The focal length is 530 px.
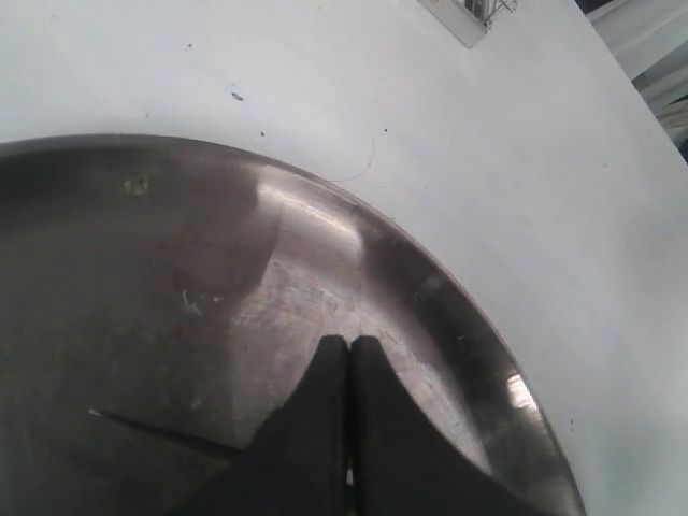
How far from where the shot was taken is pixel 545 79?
0.409m

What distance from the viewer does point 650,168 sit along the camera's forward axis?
1.582ft

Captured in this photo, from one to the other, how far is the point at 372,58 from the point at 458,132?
0.204 feet

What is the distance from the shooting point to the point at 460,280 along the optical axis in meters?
0.230

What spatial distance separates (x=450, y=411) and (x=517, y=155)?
190 millimetres

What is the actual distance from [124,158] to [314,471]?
0.101 metres

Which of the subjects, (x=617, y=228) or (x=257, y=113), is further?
(x=617, y=228)

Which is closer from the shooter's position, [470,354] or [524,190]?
[470,354]

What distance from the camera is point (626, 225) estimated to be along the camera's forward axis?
38.4 centimetres

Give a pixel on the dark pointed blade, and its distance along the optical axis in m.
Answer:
(161, 431), 0.130 m

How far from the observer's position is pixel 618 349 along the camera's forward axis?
0.295m

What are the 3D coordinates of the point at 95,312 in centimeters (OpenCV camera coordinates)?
(-6.1, 1.9, 13.1)

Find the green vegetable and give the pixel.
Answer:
(349, 507)

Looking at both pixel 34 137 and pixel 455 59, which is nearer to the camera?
pixel 34 137

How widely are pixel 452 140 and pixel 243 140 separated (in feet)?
0.432

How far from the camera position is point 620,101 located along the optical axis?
0.514 m

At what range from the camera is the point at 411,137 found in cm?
25.4

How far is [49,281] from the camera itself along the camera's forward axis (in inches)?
5.01

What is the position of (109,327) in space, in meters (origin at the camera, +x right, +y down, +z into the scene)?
(-0.058, 0.023, 0.131)

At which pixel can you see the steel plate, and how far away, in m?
(129, 280), 0.139 m
